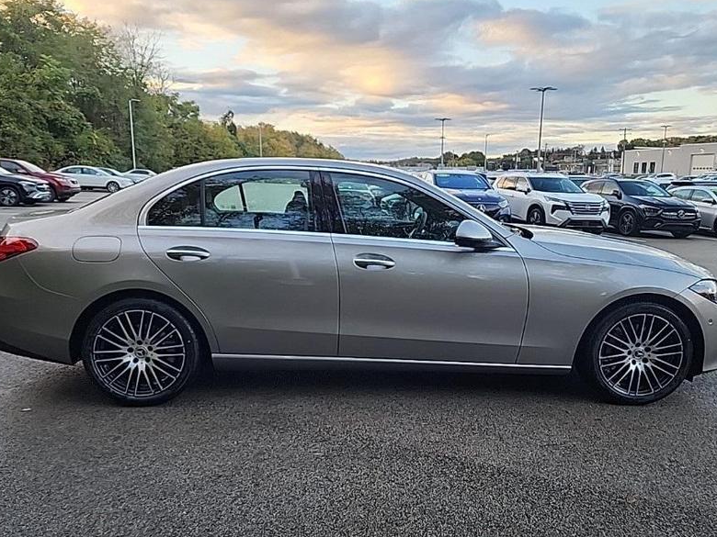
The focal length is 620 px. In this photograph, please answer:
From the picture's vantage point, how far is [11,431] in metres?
3.55

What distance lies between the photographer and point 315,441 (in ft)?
11.3

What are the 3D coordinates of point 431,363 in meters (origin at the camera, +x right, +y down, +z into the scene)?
(0.47, 0.61, 3.97)

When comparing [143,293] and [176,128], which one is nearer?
[143,293]

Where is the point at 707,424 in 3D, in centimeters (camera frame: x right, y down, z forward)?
(216, 97, 375)

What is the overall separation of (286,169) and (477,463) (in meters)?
2.19

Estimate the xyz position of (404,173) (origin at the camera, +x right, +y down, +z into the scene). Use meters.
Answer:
(0.31, -0.64, 4.16)

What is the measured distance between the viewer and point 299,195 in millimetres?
4014

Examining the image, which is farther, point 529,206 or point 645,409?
point 529,206

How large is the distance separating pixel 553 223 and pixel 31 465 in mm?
14292

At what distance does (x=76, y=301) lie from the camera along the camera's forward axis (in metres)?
3.82

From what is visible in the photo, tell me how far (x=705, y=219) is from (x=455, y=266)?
15687mm

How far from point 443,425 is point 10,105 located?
41.5 m

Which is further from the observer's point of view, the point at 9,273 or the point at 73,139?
the point at 73,139

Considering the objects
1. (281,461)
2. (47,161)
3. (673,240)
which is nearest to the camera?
(281,461)

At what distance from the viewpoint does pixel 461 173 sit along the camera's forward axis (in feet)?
57.8

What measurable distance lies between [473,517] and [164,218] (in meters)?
2.57

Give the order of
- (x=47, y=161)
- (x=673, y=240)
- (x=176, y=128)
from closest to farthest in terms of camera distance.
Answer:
(x=673, y=240) < (x=47, y=161) < (x=176, y=128)

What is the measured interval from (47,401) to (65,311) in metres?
0.64

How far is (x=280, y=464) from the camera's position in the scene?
125 inches

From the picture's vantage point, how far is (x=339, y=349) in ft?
13.0

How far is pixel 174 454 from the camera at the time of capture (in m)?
3.29

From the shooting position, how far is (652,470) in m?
3.15
